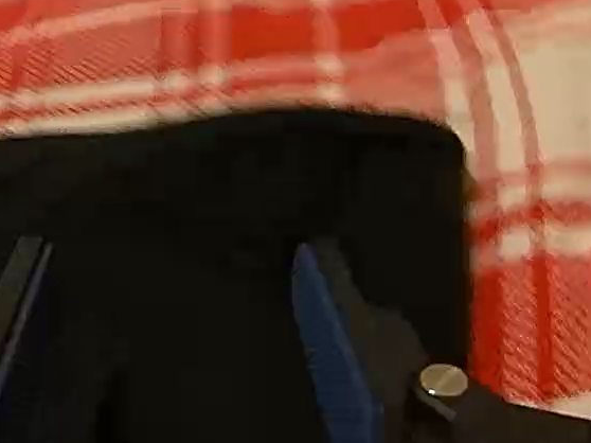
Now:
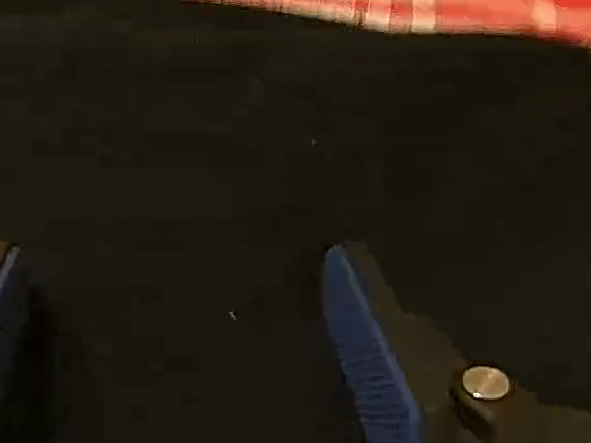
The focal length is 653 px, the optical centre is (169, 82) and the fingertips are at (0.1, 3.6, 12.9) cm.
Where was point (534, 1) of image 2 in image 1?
[319, 60]
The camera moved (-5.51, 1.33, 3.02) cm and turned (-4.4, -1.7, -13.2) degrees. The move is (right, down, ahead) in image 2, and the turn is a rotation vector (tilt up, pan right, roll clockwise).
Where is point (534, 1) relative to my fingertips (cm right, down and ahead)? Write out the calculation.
Match in image 1: (319, 60)
Lens distortion: too large to triangulate
Estimated depth ≈ 18.0 cm
Right of the camera ≈ 11.4 cm
Down from the camera ≈ -2.5 cm
From the fingertips = (right, down, depth) - fingertips = (11.4, -2.5, 18.0) - (0.1, 3.6, 12.9) = (11.3, -6.1, 5.1) cm
Between the fingers? no
